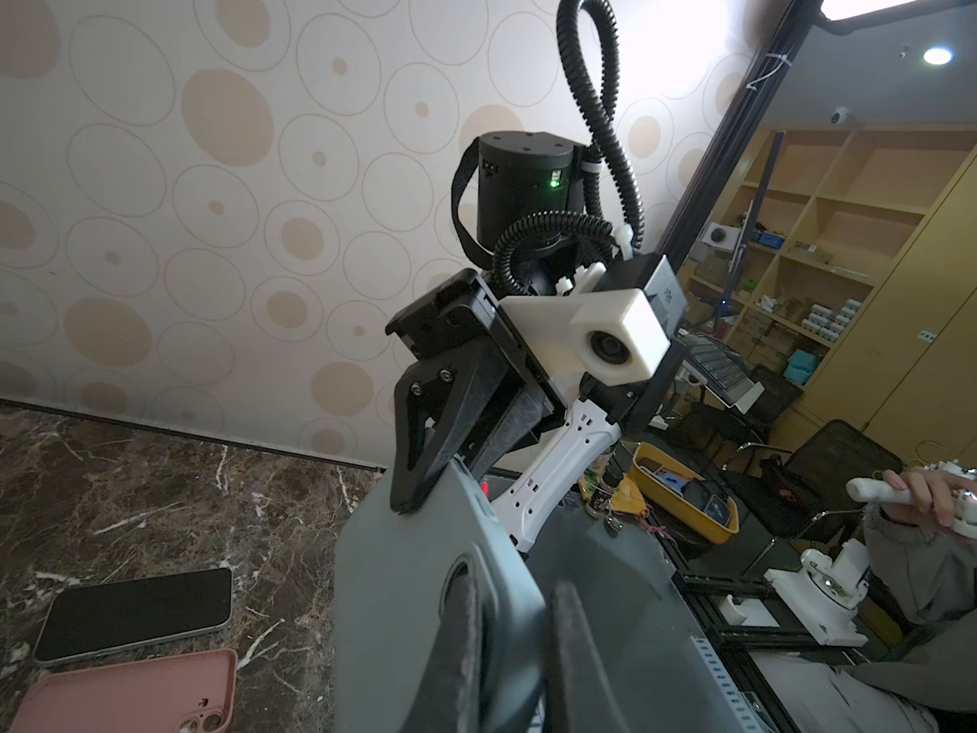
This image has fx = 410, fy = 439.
Would a small pan to the left move the bare black phone closer to the edge of the picture?
Answer: No.
Would you need to subtract from the pink case at (132,694)'s x-coordinate to reach the centre's x?
Answer: No.
